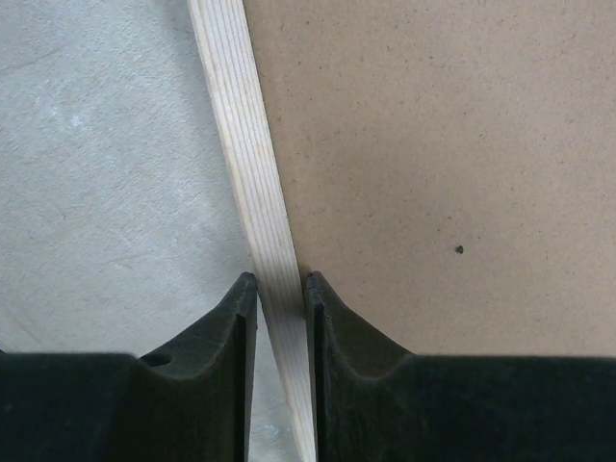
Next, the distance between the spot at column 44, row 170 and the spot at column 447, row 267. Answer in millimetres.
approximately 149 millimetres

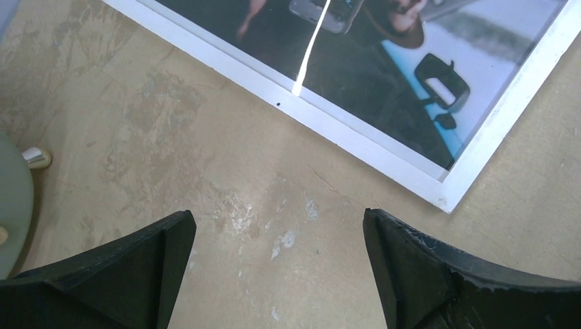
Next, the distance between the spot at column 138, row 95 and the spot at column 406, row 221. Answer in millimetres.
approximately 316 millimetres

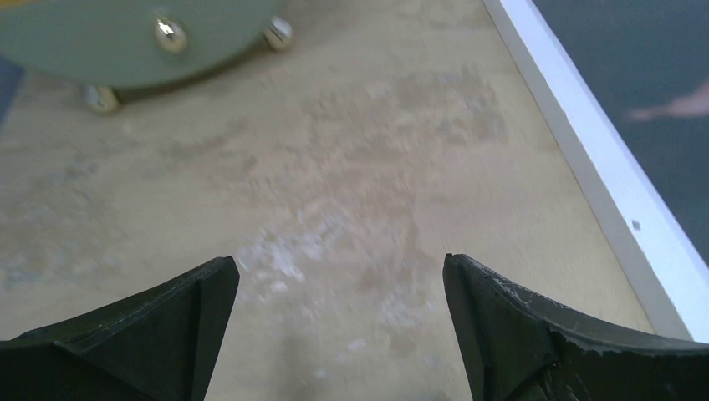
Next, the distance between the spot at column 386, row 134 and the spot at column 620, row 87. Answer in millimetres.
approximately 170 millimetres

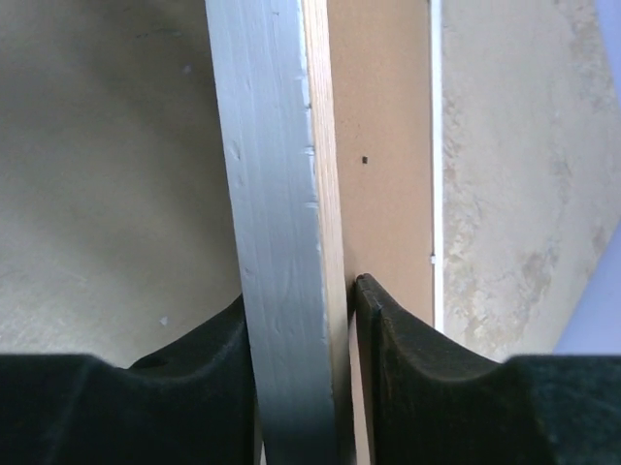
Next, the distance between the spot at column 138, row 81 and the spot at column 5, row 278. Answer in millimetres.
approximately 133 millimetres

